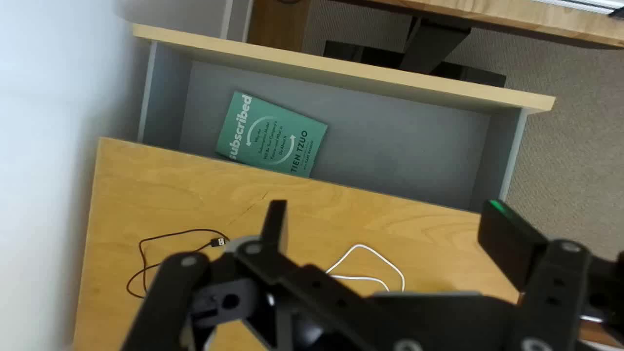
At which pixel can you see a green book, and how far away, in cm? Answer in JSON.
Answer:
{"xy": [273, 134], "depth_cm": 84.1}

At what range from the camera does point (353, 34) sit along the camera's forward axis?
1.292 m

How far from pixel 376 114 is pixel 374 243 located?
1.085 ft

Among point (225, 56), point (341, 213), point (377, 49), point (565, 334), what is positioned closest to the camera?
point (565, 334)

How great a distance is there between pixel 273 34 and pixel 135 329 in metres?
1.361

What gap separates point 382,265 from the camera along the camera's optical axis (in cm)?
63.8

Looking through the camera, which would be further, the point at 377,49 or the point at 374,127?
the point at 377,49

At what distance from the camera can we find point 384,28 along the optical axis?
1276 millimetres

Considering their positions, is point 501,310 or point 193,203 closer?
point 501,310

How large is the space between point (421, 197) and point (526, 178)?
0.685 meters

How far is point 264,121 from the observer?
841 mm

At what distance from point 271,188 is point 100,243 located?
36.1 cm

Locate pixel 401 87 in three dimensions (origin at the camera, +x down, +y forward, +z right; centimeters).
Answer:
(-16.9, 67.5, 16.6)

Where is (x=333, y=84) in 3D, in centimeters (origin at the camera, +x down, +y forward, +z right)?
(-20.7, 80.4, 4.6)

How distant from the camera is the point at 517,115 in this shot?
26.32 inches

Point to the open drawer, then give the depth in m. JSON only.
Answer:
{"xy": [341, 68], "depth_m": 0.666}

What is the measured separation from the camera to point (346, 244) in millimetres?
644

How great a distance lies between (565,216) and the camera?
50.33 inches

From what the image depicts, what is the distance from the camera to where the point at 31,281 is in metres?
0.669
